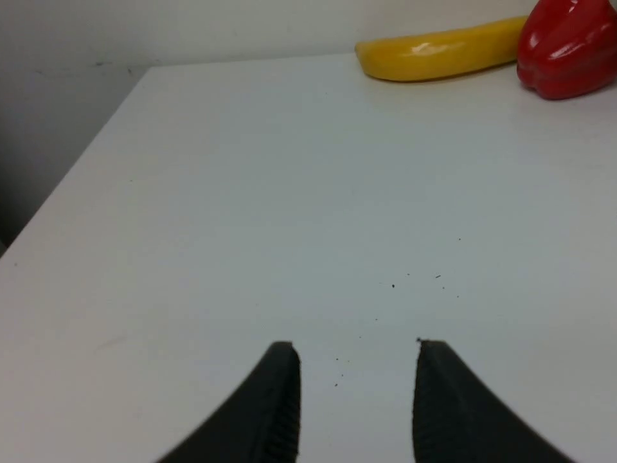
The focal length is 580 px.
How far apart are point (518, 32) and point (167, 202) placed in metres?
0.310

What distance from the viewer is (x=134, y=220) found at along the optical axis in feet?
1.302

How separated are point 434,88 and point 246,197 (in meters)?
0.193

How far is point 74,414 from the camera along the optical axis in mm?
282

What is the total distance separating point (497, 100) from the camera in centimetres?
45.0

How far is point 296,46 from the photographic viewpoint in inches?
21.88

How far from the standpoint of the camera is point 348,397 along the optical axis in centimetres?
26.5

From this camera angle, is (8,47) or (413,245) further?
(8,47)

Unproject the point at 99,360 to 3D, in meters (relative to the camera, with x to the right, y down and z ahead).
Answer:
(-0.107, 0.066, 0.306)

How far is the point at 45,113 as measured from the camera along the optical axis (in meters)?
0.635

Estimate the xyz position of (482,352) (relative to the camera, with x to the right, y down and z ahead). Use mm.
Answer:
(83, 58, 272)

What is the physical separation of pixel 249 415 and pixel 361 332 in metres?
0.211

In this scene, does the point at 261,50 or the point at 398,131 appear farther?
the point at 261,50

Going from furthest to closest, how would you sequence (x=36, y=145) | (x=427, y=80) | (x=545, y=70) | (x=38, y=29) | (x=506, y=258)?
(x=36, y=145) → (x=38, y=29) → (x=427, y=80) → (x=545, y=70) → (x=506, y=258)

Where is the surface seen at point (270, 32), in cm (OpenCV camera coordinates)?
(-3.5, -18.6, 54.9)

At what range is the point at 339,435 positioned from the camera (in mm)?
250

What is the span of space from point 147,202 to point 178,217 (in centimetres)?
3.3

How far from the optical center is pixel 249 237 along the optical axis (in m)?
0.365

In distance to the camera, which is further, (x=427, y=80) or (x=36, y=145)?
(x=36, y=145)

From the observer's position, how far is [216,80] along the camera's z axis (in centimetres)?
54.7

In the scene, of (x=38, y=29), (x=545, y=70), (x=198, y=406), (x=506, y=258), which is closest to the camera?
(x=198, y=406)

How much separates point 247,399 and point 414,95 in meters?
0.419

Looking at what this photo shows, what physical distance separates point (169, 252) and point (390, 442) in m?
0.187
